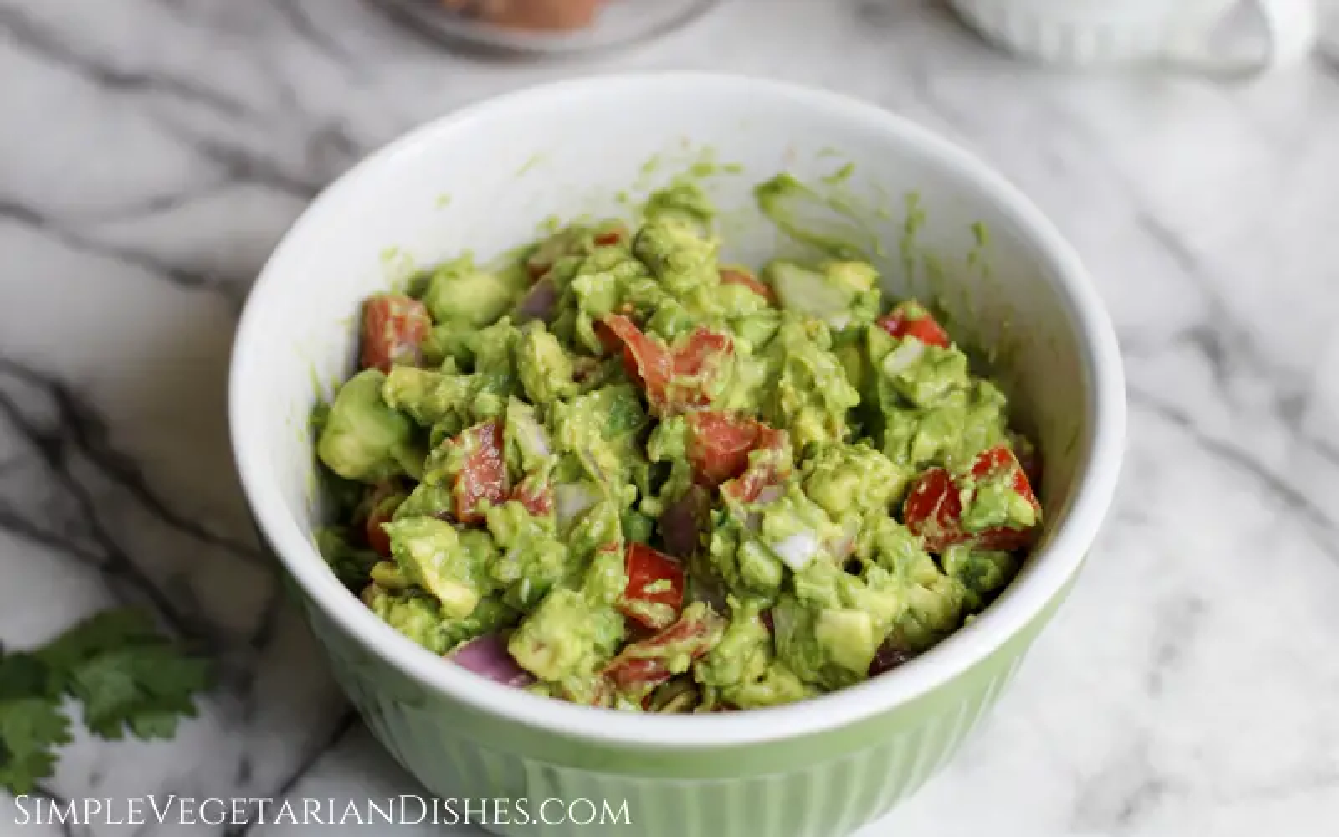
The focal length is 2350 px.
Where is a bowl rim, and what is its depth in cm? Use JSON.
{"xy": [750, 720], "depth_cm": 37.6}
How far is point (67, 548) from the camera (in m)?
0.50
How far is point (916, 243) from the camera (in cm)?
48.0
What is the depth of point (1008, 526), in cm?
42.1
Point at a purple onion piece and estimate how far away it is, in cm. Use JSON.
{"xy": [491, 662], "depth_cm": 40.5}
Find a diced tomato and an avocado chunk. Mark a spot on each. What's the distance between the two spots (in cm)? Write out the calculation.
Diced tomato: at (665, 360), depth: about 42.7 cm
Avocado chunk: at (442, 561), depth: about 40.7 cm
Offset across the image: about 5.2 cm
Depth offset = 42.7 - 40.7 = 2.0 cm
Straight-line distance = sqrt(offset across the image^2 + depth offset^2) = sqrt(5.2^2 + 2.0^2) = 5.6 cm
